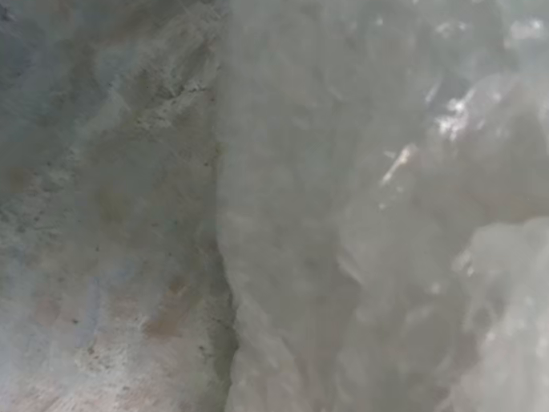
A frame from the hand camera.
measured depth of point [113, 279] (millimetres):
154
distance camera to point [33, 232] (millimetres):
145
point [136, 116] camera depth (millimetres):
155
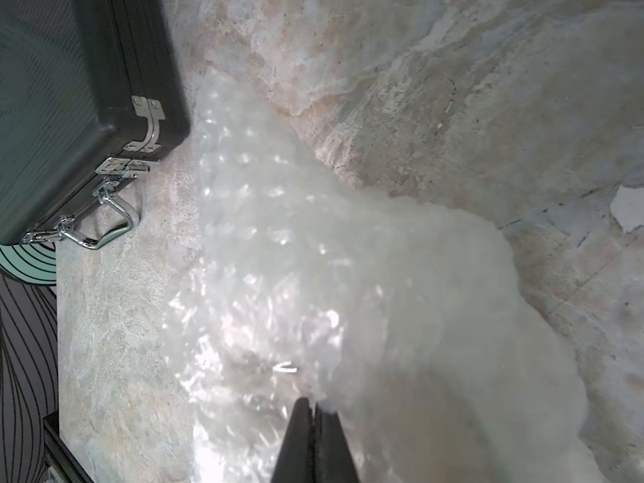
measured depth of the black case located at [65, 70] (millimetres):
238
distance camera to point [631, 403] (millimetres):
139
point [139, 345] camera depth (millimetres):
342
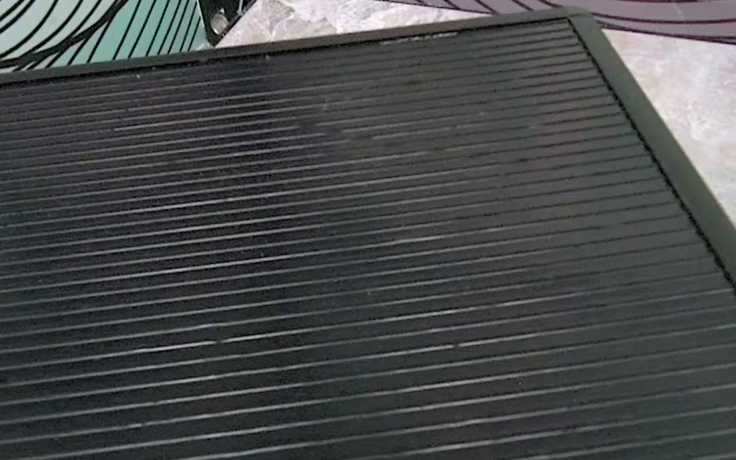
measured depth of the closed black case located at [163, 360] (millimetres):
153
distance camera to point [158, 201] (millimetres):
199
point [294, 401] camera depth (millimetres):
141
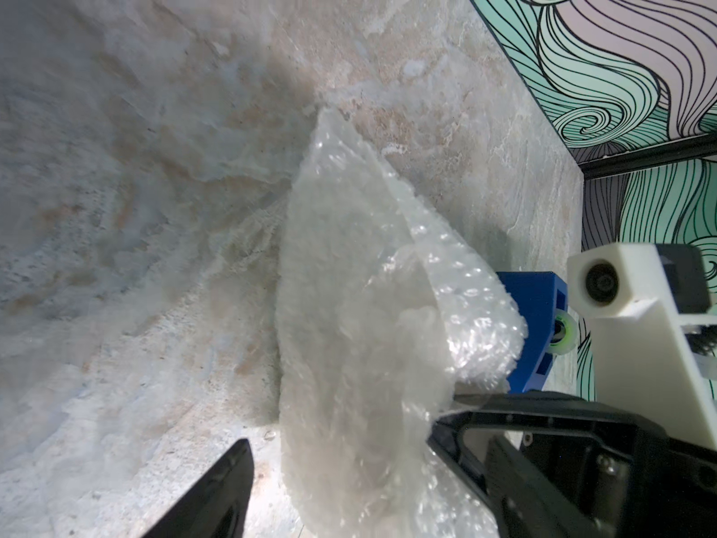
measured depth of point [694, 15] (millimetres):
364
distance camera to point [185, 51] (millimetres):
159
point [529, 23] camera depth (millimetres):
398
